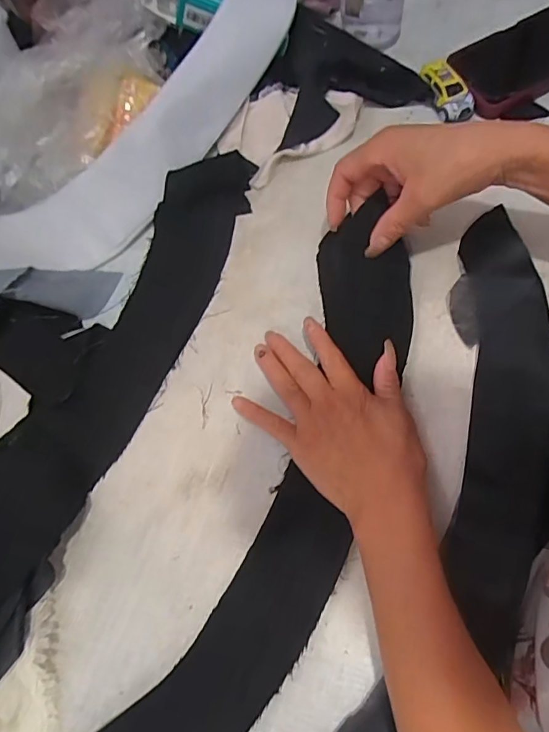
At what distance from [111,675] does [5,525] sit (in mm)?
125

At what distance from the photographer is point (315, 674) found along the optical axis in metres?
0.293

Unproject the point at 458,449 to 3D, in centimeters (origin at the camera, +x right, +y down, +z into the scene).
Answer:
(13.9, 6.3, 33.8)

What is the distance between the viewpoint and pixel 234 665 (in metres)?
0.302

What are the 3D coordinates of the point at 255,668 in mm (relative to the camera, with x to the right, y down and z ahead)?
(-12, 199, 298)

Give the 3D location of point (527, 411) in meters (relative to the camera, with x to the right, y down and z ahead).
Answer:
(0.272, 0.050, 0.479)

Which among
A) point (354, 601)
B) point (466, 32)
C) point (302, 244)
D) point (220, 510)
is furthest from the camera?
point (466, 32)

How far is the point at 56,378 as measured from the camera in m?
0.383

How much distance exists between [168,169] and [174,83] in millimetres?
76

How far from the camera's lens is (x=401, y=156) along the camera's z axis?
331 mm

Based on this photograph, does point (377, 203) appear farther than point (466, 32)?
No

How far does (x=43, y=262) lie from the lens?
0.423 meters

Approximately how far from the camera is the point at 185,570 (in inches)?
13.18

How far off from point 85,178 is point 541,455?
20.03 inches

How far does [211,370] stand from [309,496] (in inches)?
5.03

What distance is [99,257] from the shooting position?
0.437m

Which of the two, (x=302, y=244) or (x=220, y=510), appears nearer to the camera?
(x=220, y=510)

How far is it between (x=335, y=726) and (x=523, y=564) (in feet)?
0.972

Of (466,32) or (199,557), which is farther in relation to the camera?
(466,32)

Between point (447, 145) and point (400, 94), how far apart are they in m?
0.178

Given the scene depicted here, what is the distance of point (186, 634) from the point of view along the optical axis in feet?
1.041

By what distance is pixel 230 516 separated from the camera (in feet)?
1.126

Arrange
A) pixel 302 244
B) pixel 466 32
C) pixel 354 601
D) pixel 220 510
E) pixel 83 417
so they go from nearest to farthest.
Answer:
1. pixel 354 601
2. pixel 220 510
3. pixel 83 417
4. pixel 302 244
5. pixel 466 32
